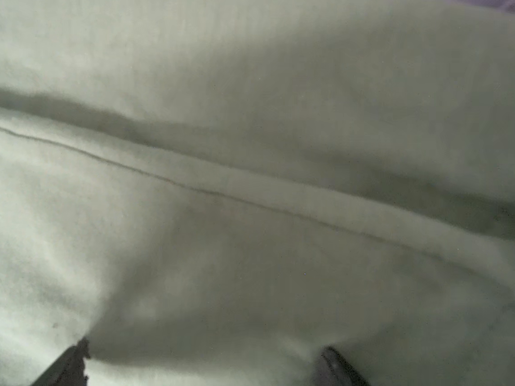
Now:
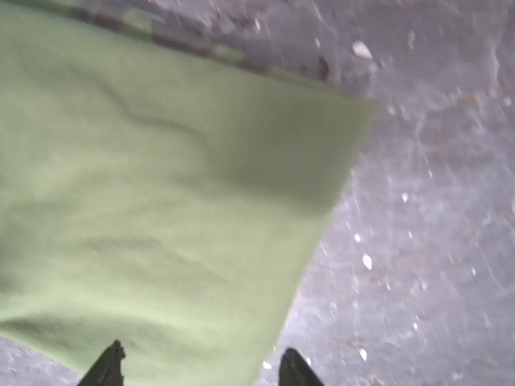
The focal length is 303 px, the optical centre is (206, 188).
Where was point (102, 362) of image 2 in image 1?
on the gripper
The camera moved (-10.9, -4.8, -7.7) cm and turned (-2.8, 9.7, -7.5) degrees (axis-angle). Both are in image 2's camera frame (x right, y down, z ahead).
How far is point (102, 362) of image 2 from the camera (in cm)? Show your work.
Match in image 1: it moves with the camera, so can't triangulate
Estimated depth ~ 8.2 cm
